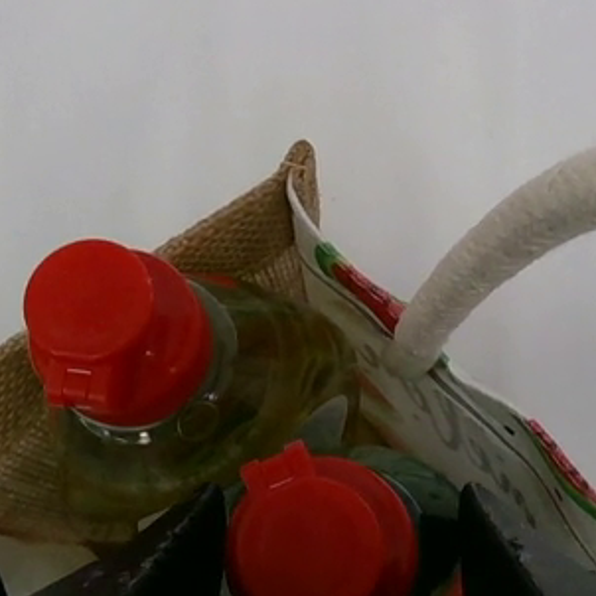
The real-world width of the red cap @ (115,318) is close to 3.1 centimetres.
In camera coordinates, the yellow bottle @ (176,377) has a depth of 12.9 centimetres.
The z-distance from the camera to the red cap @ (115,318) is 11.8 centimetres.
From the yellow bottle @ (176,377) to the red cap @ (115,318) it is 1.6 centimetres.
